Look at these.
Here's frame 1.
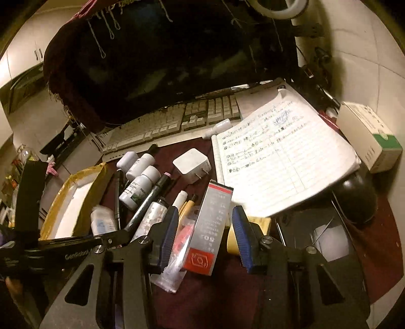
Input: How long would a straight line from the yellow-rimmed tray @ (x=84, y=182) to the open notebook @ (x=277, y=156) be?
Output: Roughly 472 mm.
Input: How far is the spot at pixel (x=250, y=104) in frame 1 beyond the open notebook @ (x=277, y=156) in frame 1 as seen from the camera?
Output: About 117 mm further away.
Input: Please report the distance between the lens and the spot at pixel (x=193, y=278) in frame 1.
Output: The depth is 129 mm.
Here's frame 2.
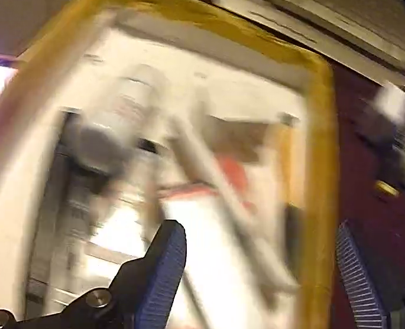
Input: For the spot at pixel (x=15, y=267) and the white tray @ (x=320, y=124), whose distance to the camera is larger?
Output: My answer is the white tray @ (x=320, y=124).
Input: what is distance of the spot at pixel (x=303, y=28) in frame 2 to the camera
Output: Roughly 333 mm.
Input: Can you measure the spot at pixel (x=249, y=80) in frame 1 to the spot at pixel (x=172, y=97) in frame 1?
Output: About 228 mm.
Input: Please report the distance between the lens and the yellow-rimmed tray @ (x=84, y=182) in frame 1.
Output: 351 mm from the camera.
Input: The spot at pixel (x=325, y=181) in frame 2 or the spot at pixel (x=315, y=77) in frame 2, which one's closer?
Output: The spot at pixel (x=325, y=181) in frame 2 sits closer.
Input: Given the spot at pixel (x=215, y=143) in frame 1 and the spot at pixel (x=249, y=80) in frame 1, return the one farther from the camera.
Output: The spot at pixel (x=249, y=80) in frame 1 is farther.
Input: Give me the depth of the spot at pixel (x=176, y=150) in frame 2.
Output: Close to 231 mm.
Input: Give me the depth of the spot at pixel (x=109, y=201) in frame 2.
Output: Looks like 181 mm.
